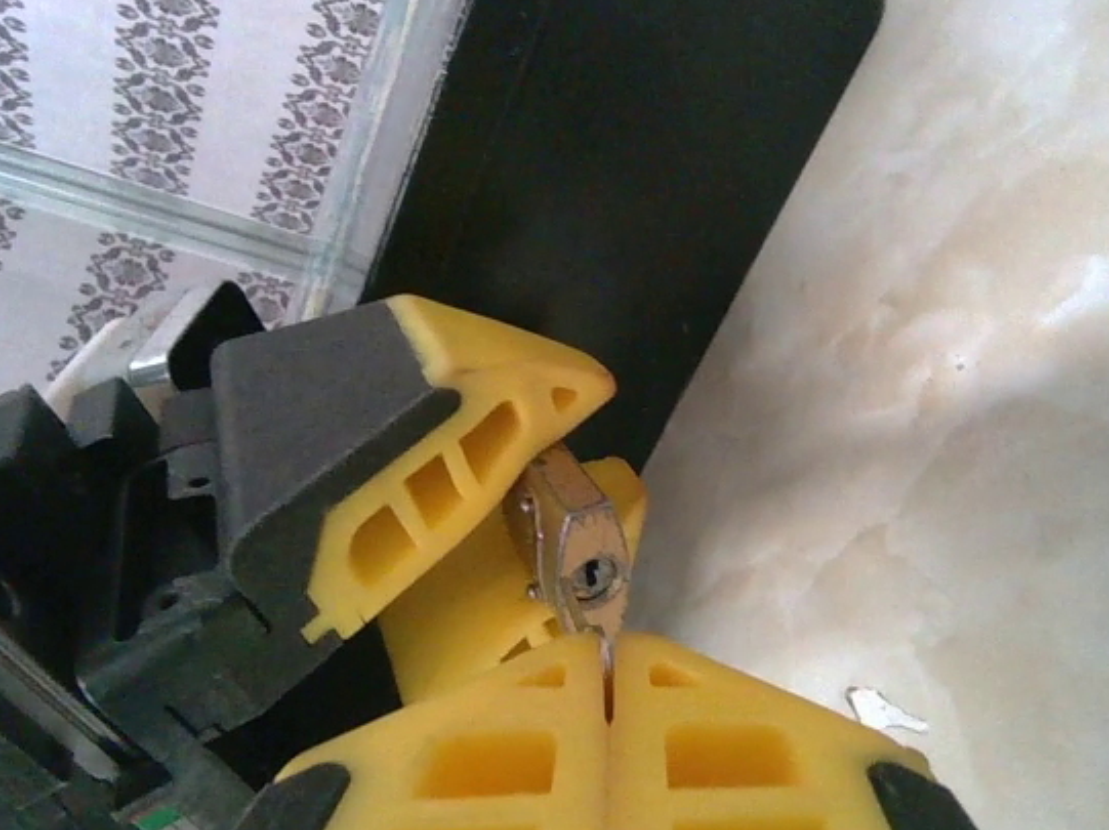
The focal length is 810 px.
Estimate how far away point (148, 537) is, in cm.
11.9
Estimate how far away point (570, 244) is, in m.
0.189
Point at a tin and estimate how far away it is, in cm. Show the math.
Pixel: (620, 142)
Edge pixels: (451, 63), (768, 231)
Apparent span = √((768 − 451)² + (231 − 63)²) = 359 px
True span ≈ 8.2 cm
Distance from the camera = focal length × true span ÷ apparent span = 810 × 8.2 ÷ 359 = 18.5 cm
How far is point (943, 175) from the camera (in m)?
0.149
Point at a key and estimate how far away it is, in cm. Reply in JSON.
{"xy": [607, 665], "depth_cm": 8.1}
